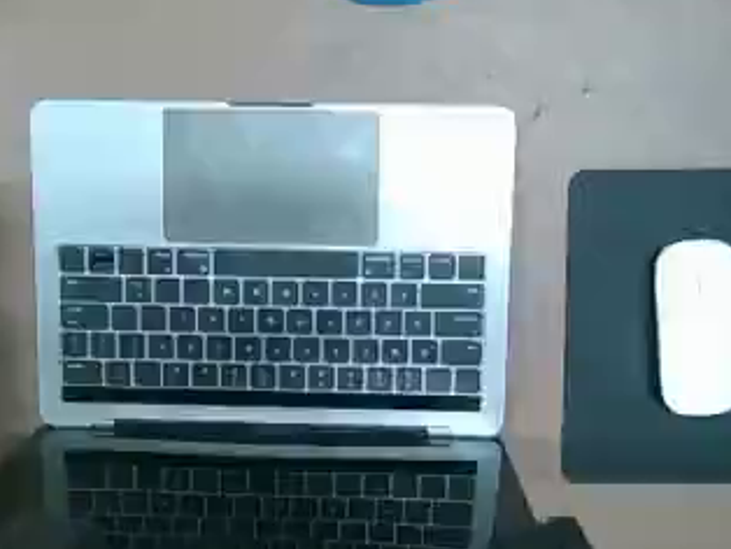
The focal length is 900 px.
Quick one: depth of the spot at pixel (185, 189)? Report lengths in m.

About 0.568 m.

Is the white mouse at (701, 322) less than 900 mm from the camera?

yes

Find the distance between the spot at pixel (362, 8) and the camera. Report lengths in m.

I'd estimate 0.557 m.

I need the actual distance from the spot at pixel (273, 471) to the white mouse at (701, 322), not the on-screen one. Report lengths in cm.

Best guess: 27.7 cm.

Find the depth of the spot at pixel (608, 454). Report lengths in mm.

Close to 599 mm.

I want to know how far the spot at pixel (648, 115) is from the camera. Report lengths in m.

Somewhere near 0.565 m.

